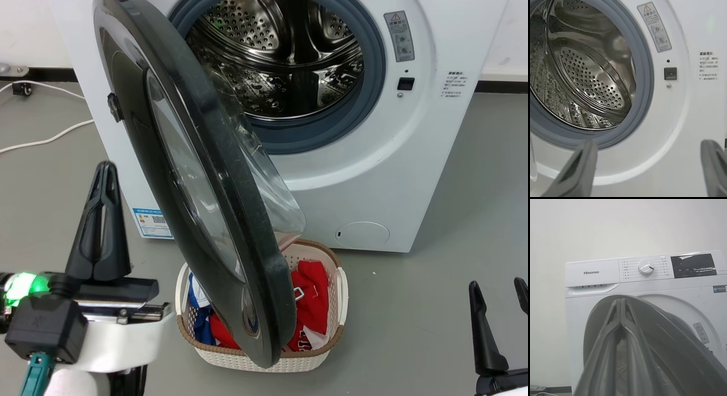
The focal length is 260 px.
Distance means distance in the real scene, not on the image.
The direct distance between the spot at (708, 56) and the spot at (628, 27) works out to 142 millimeters.
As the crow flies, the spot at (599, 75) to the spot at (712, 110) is 534 millimeters.
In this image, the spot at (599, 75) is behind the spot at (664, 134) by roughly 405 millimeters.
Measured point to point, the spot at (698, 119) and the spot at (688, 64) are 97 millimeters apart.
